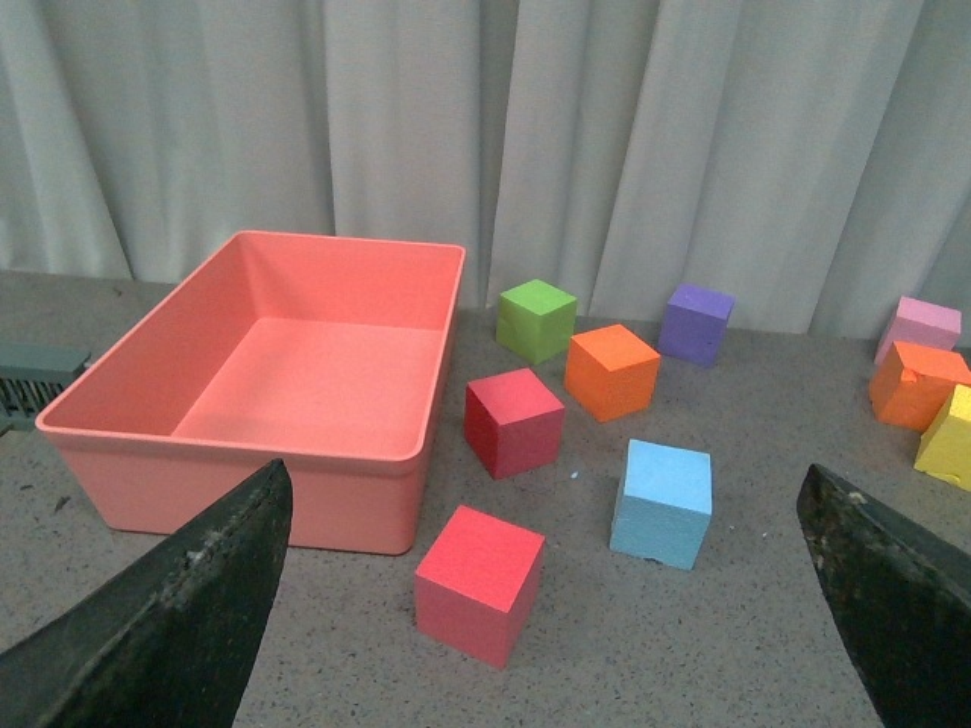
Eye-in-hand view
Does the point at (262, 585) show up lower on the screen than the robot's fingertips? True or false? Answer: True.
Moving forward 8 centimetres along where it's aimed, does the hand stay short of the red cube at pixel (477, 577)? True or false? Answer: true
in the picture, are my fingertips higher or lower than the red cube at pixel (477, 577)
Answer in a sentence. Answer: In the picture, the fingertips appear higher than the red cube at pixel (477, 577).
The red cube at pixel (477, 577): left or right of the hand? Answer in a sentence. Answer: For alignment with the red cube at pixel (477, 577), the direction of travel is left.
